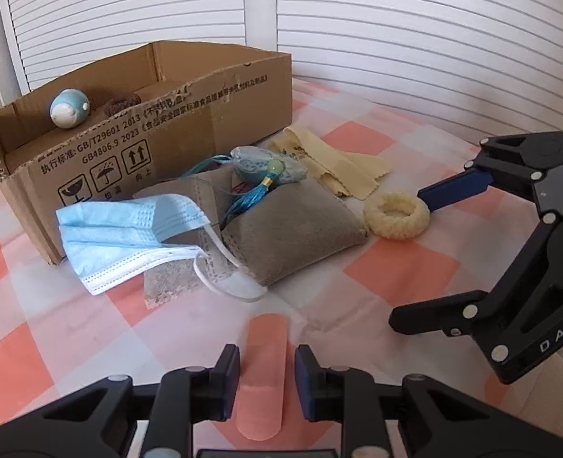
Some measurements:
Q1. The spot at (377, 137) — depth (inches)? A rough figure will do.
A1. 13 in

Q2. camera to the plaster located at (263, 373) longer than camera to the spot at (33, 328)? Yes or no?
A2. no

Q3. What's the camera depth reading for the spot at (174, 22) (inches)? A rough figure will do.
A3. 22 in

Q4. What's the depth of the spot at (1, 359) in this frame (inches)? A rough figure will do.
A4. 6 in

Q5. depth of the spot at (115, 270)
[inches] A rough figure will do.
A5. 7 in

Q6. distance from camera to the spot at (535, 286) (inches)? A rough figure will do.
A6. 5 in

